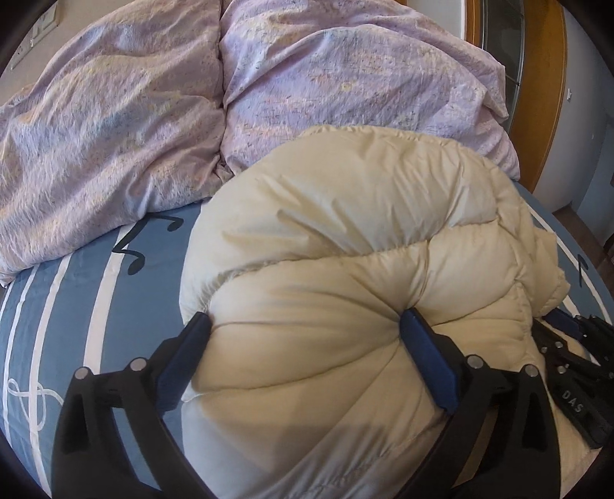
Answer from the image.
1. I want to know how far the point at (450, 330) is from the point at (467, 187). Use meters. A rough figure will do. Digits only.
0.07
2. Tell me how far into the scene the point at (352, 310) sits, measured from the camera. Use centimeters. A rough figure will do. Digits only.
9
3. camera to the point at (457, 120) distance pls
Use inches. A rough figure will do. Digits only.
10
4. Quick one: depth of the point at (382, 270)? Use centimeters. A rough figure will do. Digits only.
10
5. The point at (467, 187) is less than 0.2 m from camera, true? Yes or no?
yes
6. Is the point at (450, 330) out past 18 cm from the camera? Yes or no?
no
